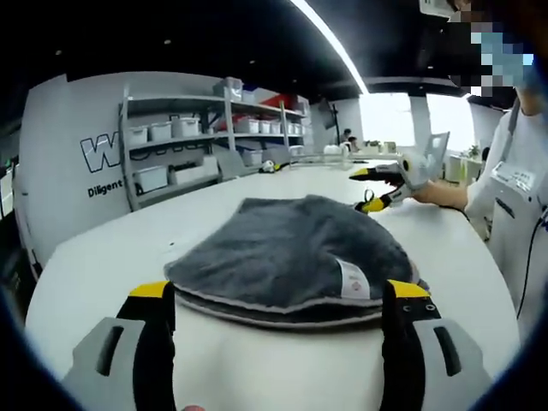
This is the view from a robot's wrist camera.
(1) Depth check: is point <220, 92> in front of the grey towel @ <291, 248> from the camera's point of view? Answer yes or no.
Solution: no
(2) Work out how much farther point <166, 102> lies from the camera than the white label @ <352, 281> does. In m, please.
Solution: 1.58 m
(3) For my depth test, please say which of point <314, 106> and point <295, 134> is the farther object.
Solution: point <314, 106>
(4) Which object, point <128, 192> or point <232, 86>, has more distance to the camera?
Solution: point <232, 86>
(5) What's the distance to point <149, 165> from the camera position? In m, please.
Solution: 2.05 m
